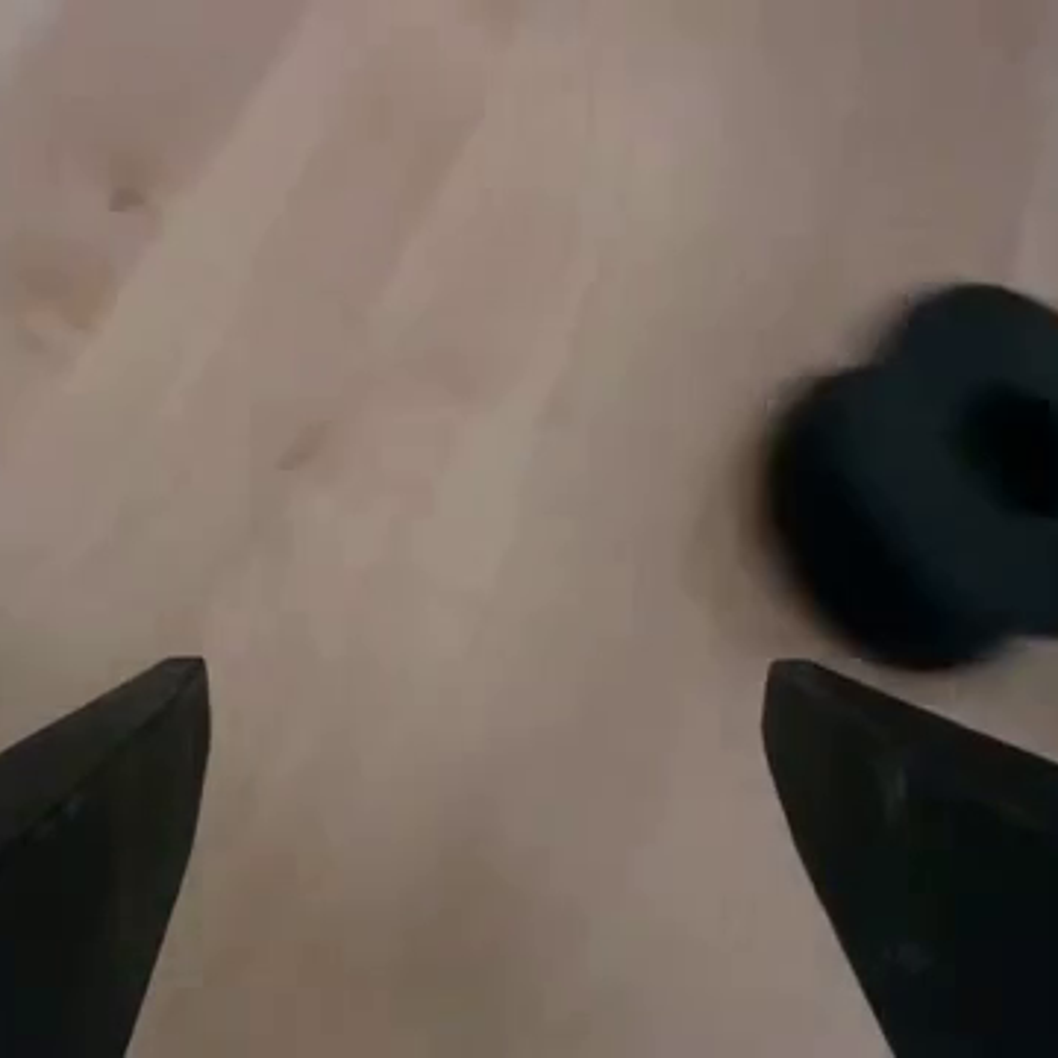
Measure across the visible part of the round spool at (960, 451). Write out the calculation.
Physical size ~ 7.4 cm
Opposite edges: (926, 299), (1004, 640)
Size in pixels = sqrt((1004 - 926)**2 + (640 - 299)**2) = 350 px
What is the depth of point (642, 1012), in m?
0.151
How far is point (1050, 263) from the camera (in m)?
0.218
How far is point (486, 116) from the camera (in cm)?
20.1
